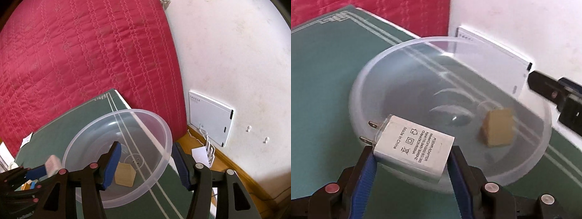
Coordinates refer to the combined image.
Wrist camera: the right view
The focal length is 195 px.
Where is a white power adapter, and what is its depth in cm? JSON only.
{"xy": [412, 146], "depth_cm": 10.7}
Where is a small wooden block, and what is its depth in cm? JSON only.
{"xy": [497, 127], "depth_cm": 18.4}
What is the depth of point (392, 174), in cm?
16.9
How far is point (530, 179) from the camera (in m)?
0.160
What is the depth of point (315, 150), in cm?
18.5
